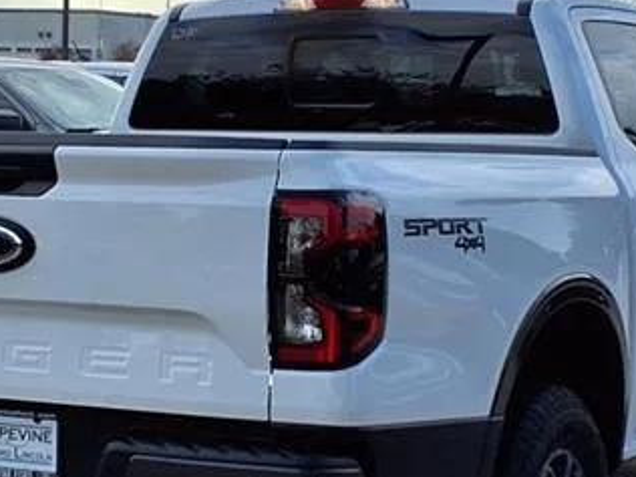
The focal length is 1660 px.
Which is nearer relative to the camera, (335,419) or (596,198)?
(335,419)

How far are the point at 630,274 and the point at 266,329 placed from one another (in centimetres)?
156

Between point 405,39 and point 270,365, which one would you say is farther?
point 405,39

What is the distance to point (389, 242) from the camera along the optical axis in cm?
383

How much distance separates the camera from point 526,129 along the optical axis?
5317 mm

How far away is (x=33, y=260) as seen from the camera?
407 centimetres

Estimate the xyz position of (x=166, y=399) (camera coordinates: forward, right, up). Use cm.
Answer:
(393, -36, -38)

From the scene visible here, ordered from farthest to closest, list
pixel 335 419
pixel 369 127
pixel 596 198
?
1. pixel 369 127
2. pixel 596 198
3. pixel 335 419

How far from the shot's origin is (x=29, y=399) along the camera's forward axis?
4.10 metres

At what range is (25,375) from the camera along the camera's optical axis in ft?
13.4

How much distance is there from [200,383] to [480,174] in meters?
0.94

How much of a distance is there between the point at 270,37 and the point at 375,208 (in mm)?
2139

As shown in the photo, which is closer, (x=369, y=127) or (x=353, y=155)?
(x=353, y=155)

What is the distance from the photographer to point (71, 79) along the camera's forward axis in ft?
44.8

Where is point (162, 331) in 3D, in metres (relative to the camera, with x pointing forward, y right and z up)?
(3.96, -0.37, -0.22)

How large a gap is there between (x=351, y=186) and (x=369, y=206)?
6 centimetres

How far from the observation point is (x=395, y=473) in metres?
3.89

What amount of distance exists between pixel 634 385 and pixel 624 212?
0.53 metres

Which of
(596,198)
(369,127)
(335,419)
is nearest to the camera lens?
(335,419)

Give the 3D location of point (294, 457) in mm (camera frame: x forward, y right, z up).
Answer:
(3814, -53, -503)

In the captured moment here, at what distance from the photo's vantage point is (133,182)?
3988 mm

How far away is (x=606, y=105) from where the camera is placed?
5.31 meters

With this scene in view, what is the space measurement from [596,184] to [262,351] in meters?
1.45
